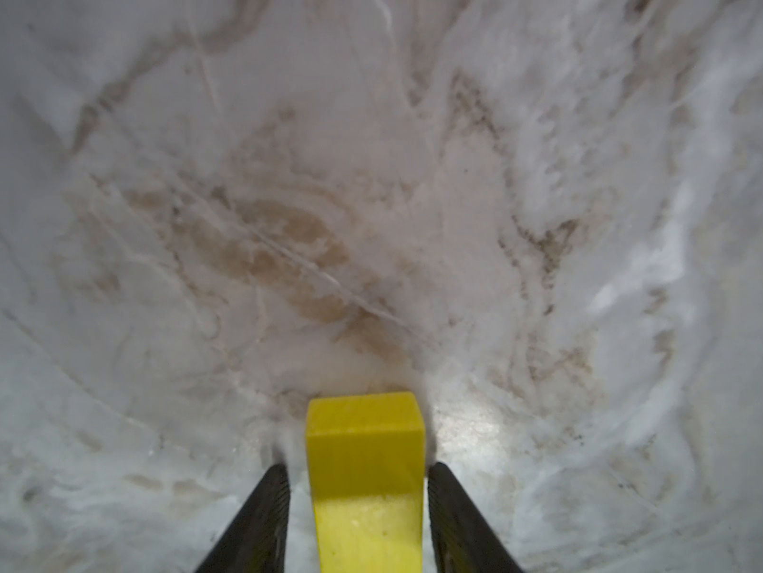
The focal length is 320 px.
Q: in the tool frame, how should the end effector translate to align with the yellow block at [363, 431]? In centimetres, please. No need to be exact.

right 0, then up 3

